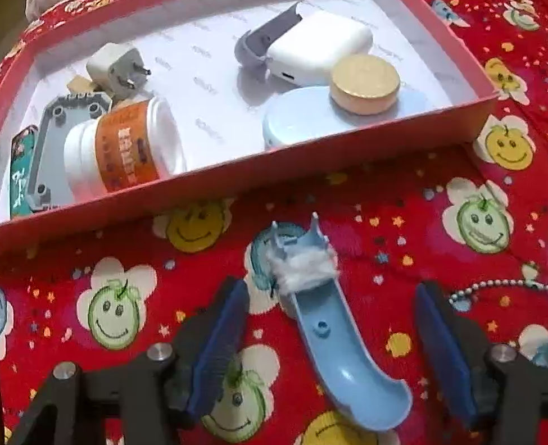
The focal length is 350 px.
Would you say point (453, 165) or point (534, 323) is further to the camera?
point (453, 165)

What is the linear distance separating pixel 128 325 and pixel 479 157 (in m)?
0.174

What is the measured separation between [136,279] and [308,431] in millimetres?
88

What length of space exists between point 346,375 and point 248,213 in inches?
2.91

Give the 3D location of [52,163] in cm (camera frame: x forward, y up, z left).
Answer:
(15.4, 2.8, 11.9)

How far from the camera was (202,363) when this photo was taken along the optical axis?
0.081 metres

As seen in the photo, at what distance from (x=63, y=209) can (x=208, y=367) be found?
84 mm

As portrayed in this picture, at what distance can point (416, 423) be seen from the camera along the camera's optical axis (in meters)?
0.098

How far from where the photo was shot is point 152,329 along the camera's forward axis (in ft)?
0.409

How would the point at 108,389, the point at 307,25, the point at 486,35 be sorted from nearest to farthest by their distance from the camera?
the point at 108,389
the point at 307,25
the point at 486,35

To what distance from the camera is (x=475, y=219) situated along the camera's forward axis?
0.128 meters

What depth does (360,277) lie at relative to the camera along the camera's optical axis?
0.125 meters

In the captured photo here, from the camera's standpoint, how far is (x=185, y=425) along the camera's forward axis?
0.070 metres

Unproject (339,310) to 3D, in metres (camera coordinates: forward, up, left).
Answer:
(0.115, -0.031, -0.022)

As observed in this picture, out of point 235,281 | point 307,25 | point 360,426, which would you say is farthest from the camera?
point 307,25

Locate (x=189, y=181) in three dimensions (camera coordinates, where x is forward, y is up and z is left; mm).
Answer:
(122, 14, 31)

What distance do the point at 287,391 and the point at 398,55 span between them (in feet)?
0.602

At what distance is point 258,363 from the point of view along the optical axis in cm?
11.5

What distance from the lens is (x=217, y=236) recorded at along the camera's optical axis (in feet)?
0.455

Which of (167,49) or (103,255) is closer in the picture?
(103,255)

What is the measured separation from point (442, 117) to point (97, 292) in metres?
0.161

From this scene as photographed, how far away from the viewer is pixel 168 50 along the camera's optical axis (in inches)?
7.95

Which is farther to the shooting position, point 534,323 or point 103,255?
point 103,255
